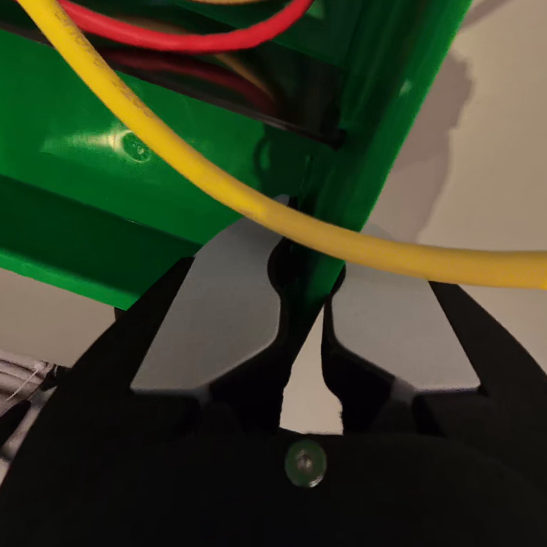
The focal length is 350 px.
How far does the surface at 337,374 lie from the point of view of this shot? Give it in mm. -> 76
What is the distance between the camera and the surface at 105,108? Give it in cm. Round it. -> 18
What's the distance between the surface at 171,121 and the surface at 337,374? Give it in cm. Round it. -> 15
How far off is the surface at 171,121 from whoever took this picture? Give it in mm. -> 171
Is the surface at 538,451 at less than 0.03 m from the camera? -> no
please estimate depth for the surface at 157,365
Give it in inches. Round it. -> 3
